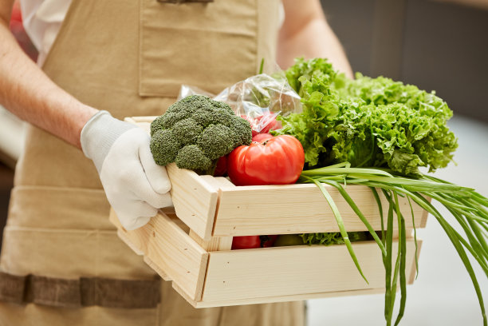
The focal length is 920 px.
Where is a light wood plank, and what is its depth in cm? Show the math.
Location: (294, 271)
Opposite edges: (205, 280), (414, 261)
Apparent size = √((414 - 205)² + (280 - 261)²) = 210 px
Real size ≈ 31.6 cm
Depth = focal length × real size / apparent size = 920 × 31.6 / 210 = 138.4 cm
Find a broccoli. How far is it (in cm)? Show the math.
Location: (197, 133)
Opposite edges: (150, 143), (249, 125)
Apparent size = √((249 - 150)² + (143 - 125)²) = 101 px
Real size ≈ 14.9 cm
Depth = focal length × real size / apparent size = 920 × 14.9 / 101 = 135.7 cm
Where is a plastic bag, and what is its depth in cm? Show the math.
Location: (256, 100)
Opposite edges: (179, 92), (301, 105)
Apparent size = √((301 - 179)² + (105 - 92)²) = 123 px
Real size ≈ 20.9 cm
Depth = focal length × real size / apparent size = 920 × 20.9 / 123 = 156.3 cm
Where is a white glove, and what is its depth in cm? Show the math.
Location: (126, 168)
Opposite edges: (96, 113), (151, 216)
Apparent size = √((151 - 96)² + (216 - 113)²) = 117 px
Real size ≈ 17.8 cm
Depth = focal length × real size / apparent size = 920 × 17.8 / 117 = 140.0 cm
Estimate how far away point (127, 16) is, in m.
1.632
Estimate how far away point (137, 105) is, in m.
1.662
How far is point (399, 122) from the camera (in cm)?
142.7
